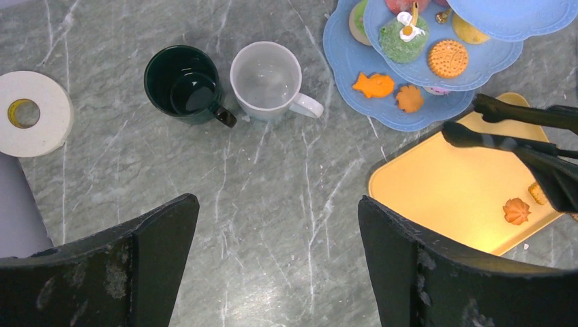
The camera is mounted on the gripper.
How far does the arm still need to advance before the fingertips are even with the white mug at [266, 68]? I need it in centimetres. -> Looks like 29.4 centimetres.
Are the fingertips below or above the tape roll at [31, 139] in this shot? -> In the shot, the fingertips are below the tape roll at [31, 139].
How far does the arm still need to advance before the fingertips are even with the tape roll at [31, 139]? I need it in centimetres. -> Looks like 20.1 centimetres.
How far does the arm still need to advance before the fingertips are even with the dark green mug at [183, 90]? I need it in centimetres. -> Looks like 27.6 centimetres.
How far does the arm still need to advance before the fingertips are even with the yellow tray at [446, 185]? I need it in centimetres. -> Looks like 19.5 centimetres.
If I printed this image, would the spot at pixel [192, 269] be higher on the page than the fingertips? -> No.
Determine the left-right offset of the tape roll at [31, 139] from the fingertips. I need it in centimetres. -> Something like 35.7 centimetres left.
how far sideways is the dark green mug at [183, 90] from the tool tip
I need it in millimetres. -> Around 151 millimetres left.
